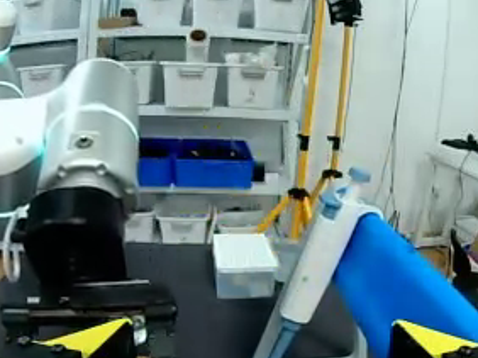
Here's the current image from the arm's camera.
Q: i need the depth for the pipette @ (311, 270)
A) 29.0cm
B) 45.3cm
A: A) 29.0cm
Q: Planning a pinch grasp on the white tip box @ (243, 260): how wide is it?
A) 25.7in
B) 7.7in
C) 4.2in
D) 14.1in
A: C) 4.2in
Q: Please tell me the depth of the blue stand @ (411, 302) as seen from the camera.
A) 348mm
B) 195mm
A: B) 195mm
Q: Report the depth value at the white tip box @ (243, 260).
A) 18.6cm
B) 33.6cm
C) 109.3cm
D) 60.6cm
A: D) 60.6cm
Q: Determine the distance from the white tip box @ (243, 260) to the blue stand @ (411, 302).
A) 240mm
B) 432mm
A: B) 432mm
